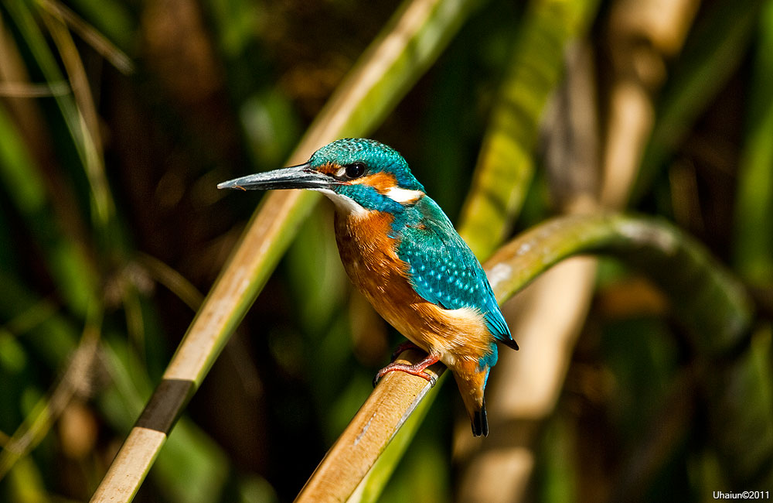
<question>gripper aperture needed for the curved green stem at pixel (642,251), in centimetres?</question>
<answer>1.9</answer>
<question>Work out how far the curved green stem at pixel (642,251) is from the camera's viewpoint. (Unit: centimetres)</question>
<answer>45.4</answer>
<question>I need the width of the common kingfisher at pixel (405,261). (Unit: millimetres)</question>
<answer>42</answer>
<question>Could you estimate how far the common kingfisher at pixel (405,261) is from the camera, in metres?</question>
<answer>0.418</answer>
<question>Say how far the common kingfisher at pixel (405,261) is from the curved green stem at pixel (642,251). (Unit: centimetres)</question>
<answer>10.6</answer>
